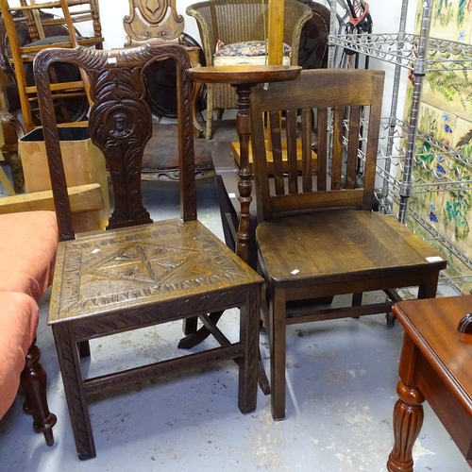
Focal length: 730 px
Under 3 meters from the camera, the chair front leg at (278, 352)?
Yep.
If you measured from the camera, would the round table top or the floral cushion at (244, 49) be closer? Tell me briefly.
It looks like the round table top is nearer.
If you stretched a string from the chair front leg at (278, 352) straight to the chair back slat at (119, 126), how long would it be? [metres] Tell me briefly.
About 0.80 meters, straight-line.
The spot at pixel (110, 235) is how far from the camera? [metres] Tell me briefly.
Depth: 2.22 meters.
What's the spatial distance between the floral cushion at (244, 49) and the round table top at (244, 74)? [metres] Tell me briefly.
Around 1.74 meters.
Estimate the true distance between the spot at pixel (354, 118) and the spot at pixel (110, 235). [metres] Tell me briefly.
Around 0.82 meters, point to point.
